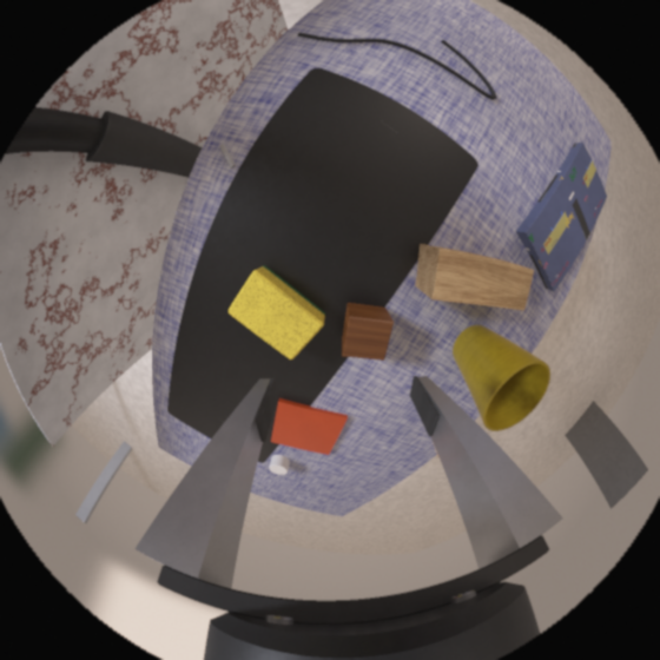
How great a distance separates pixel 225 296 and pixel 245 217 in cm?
9.4

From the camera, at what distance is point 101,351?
0.386 meters

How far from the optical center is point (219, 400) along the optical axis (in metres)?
0.318

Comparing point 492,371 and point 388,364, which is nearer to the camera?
point 492,371

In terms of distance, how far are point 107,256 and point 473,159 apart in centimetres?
64.7

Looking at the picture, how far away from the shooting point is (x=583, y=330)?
3.064 feet

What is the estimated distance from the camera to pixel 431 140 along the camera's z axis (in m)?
0.165

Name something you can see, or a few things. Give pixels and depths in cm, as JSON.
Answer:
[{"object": "cup", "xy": [492, 369], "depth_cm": 17.3}, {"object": "block", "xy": [367, 331], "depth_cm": 21.3}, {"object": "sponge", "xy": [277, 312], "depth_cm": 22.0}, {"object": "box", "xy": [552, 224], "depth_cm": 16.6}, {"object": "cylinder", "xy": [279, 464], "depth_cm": 34.9}, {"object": "tile", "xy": [307, 427], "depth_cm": 32.1}]

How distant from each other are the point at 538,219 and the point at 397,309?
21.5cm

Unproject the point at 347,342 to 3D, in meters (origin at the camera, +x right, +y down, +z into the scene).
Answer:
(0.016, 0.012, 0.218)

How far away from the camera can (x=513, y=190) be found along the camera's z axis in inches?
6.89

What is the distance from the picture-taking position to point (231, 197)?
0.658ft

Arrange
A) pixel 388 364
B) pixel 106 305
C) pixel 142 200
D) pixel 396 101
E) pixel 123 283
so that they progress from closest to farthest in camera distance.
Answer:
1. pixel 396 101
2. pixel 388 364
3. pixel 142 200
4. pixel 106 305
5. pixel 123 283

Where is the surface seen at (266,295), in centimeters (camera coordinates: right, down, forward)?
(-6.0, -3.3, 21.3)

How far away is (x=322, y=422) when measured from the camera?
31.5 cm

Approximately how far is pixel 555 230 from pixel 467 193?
13.8 cm

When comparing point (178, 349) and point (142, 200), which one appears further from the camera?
point (142, 200)

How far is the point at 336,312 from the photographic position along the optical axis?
25.1 centimetres
